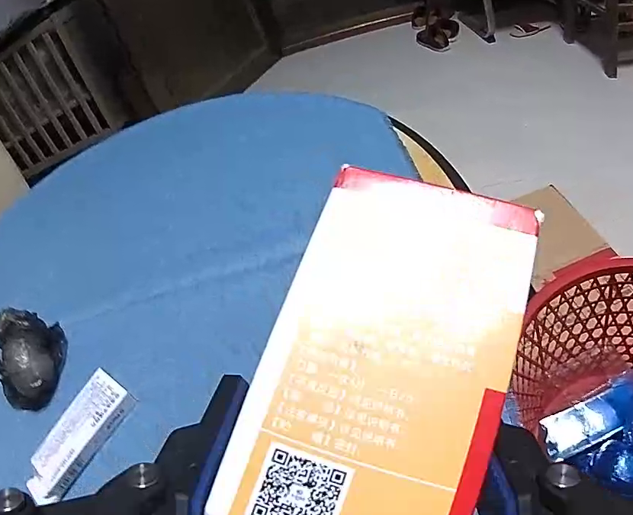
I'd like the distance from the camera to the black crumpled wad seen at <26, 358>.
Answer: 34.5 centimetres.
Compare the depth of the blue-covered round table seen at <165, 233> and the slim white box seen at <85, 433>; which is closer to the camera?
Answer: The slim white box.
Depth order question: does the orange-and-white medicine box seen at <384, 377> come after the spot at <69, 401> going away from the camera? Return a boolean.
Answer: False
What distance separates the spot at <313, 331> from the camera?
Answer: 8.8 centimetres.
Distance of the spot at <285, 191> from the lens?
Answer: 46.2 centimetres.
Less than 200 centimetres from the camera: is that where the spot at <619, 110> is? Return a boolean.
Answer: True
